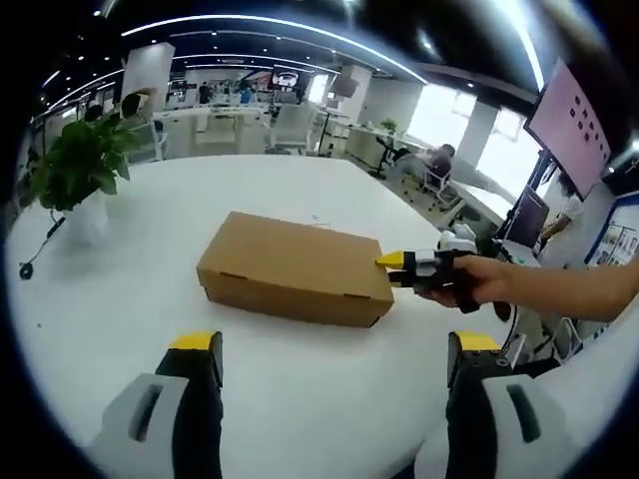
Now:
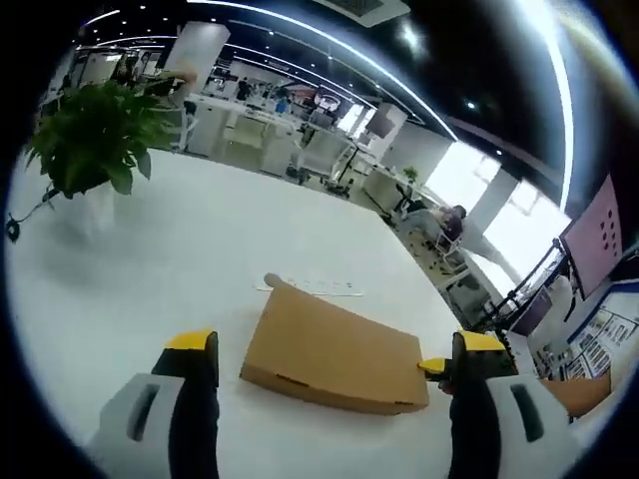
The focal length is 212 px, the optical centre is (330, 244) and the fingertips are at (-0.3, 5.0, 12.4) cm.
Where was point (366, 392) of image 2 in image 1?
[312, 285]
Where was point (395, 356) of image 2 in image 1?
[352, 256]
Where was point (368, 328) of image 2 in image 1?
[324, 236]
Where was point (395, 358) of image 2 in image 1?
[352, 258]
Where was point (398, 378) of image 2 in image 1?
[352, 274]
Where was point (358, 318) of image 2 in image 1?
[313, 229]
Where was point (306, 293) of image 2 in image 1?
[261, 217]
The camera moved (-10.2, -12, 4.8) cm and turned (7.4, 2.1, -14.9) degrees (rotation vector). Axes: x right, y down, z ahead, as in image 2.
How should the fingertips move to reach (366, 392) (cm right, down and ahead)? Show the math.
Match in image 1: (312, 285)
Lens distortion: too large to triangulate
Depth by eye ≈ 23.8 cm
Right of the camera ≈ 5.0 cm
Down from the camera ≈ 20.6 cm
Offset = (right, down, depth) - fingertips = (5.0, 20.6, 23.8) - (-0.3, 5.0, 12.4) = (5.3, 15.6, 11.4) cm
Would closing now pinch that exact spot? no
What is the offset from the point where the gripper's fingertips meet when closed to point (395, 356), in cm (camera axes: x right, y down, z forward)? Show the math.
Match in image 1: (352, 256)
Lens distortion: too large to triangulate
Depth by eye ≈ 31.4 cm
Right of the camera ≈ 11.1 cm
Down from the camera ≈ 19.3 cm
Offset = (right, down, depth) - fingertips = (11.1, 19.3, 31.4) - (-0.3, 5.0, 12.4) = (11.4, 14.3, 19.0) cm
Would closing now pinch that exact spot? no
